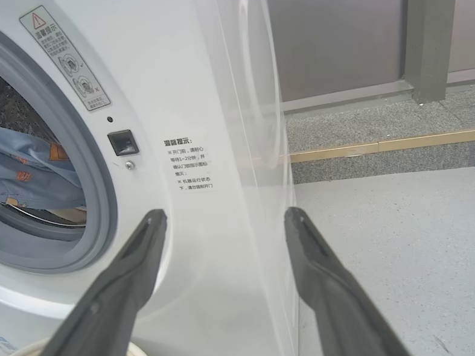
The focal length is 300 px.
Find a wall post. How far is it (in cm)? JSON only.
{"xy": [430, 25], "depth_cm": 89.5}
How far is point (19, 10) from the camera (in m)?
0.214
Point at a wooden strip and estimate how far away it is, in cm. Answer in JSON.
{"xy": [446, 137], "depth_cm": 83.2}
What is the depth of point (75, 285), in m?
0.414
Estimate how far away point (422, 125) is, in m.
0.892
